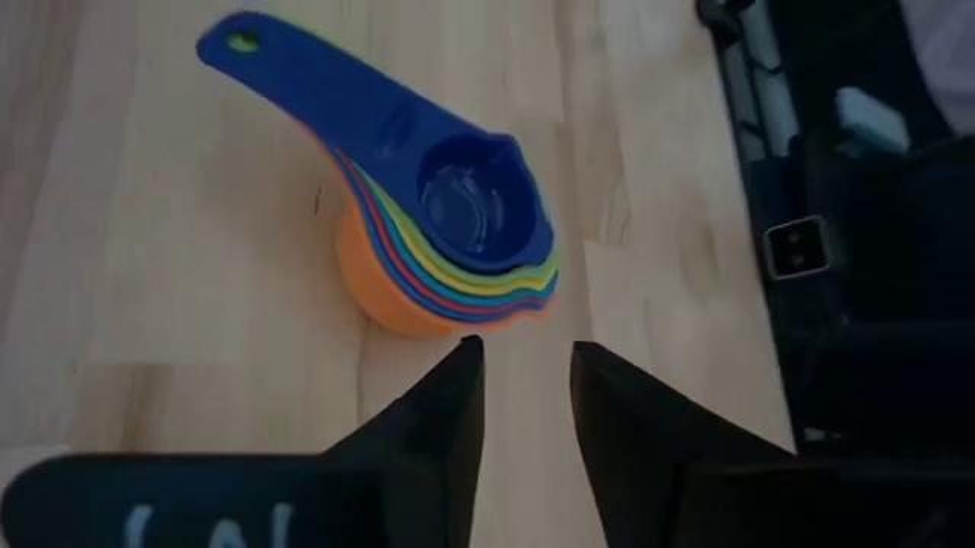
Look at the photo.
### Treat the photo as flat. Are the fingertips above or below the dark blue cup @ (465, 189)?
below

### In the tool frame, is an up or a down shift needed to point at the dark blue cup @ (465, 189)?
up

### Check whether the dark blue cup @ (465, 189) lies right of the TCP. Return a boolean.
false

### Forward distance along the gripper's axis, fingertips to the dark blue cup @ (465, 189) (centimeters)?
9.4 cm

